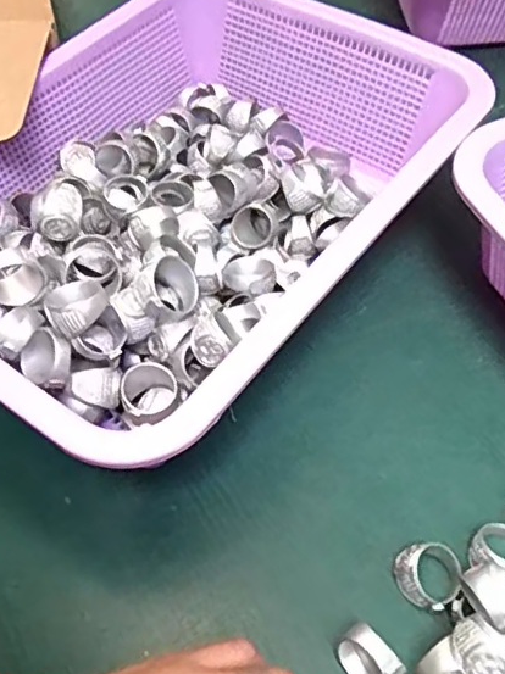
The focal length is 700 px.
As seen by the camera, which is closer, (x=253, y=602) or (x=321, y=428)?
(x=253, y=602)

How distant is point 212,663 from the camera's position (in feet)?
0.815

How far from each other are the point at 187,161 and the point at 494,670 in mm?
319

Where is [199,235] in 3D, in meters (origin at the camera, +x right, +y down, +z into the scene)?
(-0.027, -0.050, 0.349)

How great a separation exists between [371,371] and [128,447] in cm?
16.2

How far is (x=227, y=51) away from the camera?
475mm

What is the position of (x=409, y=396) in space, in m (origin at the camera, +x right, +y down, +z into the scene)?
(0.080, 0.031, 0.368)

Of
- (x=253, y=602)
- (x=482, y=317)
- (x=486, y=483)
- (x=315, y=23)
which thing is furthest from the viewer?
(x=315, y=23)

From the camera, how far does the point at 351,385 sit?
372 mm

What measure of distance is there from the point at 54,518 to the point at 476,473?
0.199 meters

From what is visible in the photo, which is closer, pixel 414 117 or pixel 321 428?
pixel 321 428

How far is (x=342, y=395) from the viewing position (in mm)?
368

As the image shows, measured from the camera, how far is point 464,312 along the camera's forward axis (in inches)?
15.68

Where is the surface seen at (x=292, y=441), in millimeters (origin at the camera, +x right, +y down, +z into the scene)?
(19, 52, 351)

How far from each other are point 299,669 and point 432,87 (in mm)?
312

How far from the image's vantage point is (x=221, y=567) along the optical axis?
1.029ft

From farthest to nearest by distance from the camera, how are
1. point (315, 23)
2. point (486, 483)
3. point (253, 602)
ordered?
point (315, 23) → point (486, 483) → point (253, 602)

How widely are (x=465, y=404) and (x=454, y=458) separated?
0.107 feet

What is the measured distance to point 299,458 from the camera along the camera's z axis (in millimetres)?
346

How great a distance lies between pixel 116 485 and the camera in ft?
1.093

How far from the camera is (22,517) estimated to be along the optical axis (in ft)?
1.052

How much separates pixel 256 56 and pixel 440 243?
6.94 inches

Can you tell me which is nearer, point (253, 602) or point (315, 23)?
point (253, 602)
